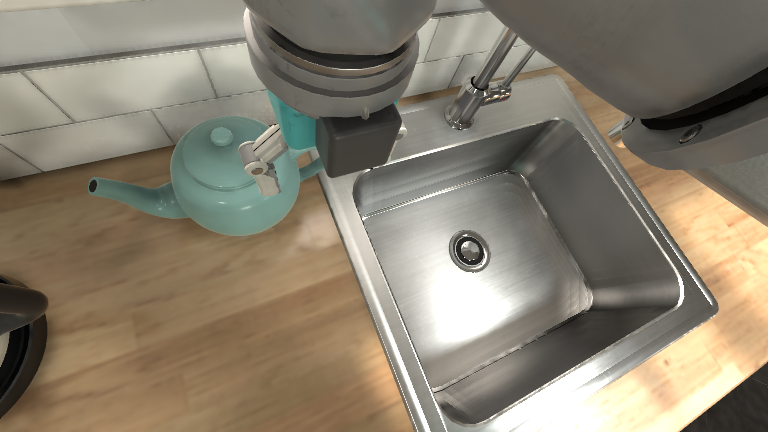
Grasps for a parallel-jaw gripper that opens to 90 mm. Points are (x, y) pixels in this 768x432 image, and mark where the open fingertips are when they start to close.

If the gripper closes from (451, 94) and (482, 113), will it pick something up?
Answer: Yes

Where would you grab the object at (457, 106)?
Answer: [[450, 100], [489, 104]]

